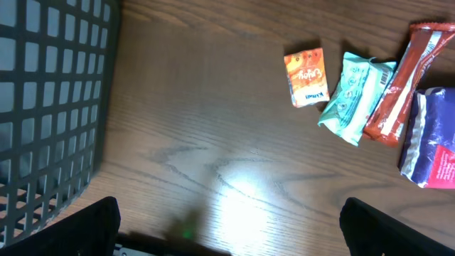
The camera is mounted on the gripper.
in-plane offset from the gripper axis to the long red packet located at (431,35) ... right: 26.3 cm and up: 5.0 cm
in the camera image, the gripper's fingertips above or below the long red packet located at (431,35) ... below
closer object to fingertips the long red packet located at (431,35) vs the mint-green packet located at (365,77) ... the mint-green packet
